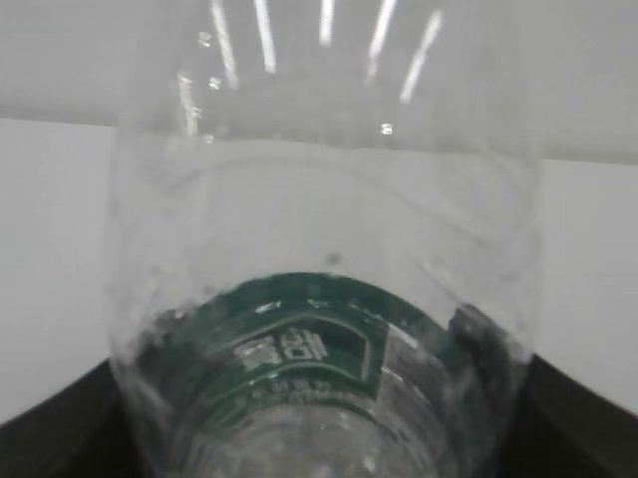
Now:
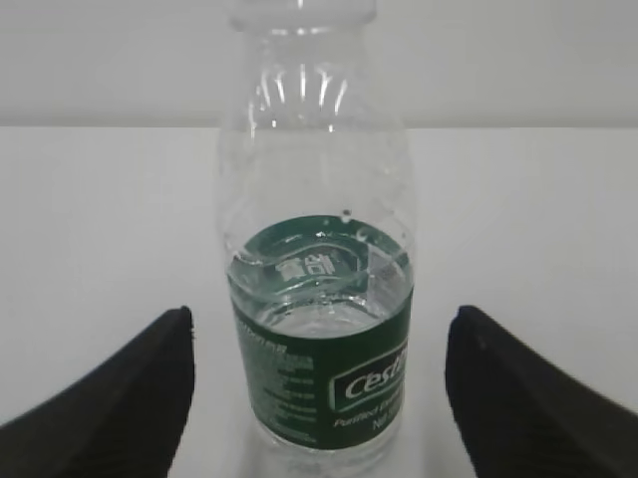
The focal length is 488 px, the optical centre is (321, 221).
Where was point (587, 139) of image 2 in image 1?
[620, 173]
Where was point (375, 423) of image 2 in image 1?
out of view
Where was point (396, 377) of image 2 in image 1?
out of view
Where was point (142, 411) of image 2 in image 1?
on the gripper
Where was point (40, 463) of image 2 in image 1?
on the gripper
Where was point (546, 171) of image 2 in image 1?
[579, 208]
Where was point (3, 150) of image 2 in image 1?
out of view
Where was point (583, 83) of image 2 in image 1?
[612, 106]
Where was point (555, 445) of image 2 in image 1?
on the gripper
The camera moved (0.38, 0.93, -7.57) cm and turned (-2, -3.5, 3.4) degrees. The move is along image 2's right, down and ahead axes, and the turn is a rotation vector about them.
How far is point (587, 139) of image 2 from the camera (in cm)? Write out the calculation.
In image 1: (620, 173)
Lens distortion: small
With the camera's turn undone = (620, 173) rotated by (2, 3.5, -3.4) degrees = (660, 134)
Shift in x = 660 − 587 = 73 px
Pixels from centre = 660 − 321 = 339 px
Depth = (focal length × move right − pixels from centre × move ahead) ÷ shift = (488 × 0.38 − 339 × (-7.57)) ÷ 73 = (185.44 − (-2566.23)) ÷ 73 = 2751.67 ÷ 73 = 37.7 cm
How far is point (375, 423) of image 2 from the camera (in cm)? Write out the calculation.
In image 1: out of view, so can't triangulate
Estimated depth ≈ 16.3 cm
